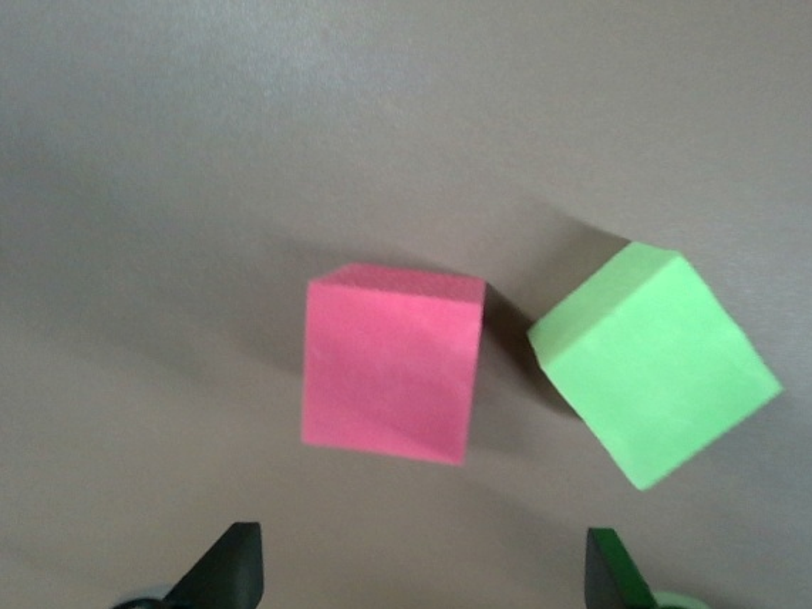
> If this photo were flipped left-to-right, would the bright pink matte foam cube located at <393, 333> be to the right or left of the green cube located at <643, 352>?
Right
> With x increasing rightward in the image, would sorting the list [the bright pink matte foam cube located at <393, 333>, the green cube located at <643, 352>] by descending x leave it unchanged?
No
